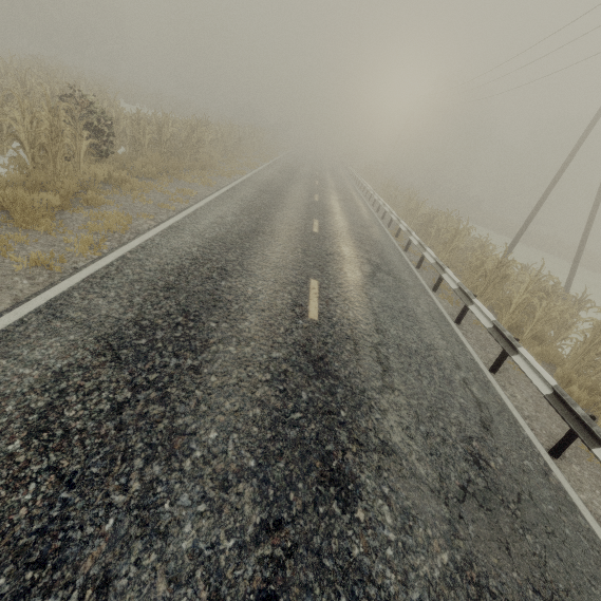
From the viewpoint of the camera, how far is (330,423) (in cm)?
390

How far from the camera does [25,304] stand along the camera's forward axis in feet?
13.9

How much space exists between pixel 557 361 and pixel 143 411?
9.32 m

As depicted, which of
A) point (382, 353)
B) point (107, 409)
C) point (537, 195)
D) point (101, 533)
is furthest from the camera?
point (537, 195)

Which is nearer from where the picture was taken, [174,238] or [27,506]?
[27,506]

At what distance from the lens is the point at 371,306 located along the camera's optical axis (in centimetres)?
726

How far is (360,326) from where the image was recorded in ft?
20.6

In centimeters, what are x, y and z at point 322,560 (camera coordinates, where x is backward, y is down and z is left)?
(-262, 201, -17)

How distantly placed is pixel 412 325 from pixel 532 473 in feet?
11.0

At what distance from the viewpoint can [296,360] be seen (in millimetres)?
4734

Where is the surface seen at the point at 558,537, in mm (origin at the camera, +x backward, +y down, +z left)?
(-3599, 2548, -2780)

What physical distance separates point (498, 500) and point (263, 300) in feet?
14.0

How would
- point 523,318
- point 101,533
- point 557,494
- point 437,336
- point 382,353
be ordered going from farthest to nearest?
point 523,318 → point 437,336 → point 382,353 → point 557,494 → point 101,533

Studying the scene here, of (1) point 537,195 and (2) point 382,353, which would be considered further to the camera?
(1) point 537,195

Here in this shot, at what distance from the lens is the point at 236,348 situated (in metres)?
4.58

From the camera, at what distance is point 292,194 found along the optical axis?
15.7 meters

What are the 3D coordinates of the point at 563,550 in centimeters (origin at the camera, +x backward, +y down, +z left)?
(-346, 260, -273)

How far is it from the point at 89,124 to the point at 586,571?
13.8m

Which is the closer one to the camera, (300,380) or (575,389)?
(300,380)

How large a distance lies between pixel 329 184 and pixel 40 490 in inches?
929

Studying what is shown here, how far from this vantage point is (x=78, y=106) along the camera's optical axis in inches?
386

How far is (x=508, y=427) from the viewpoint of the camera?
5123 mm

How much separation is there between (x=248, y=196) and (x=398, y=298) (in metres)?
7.35
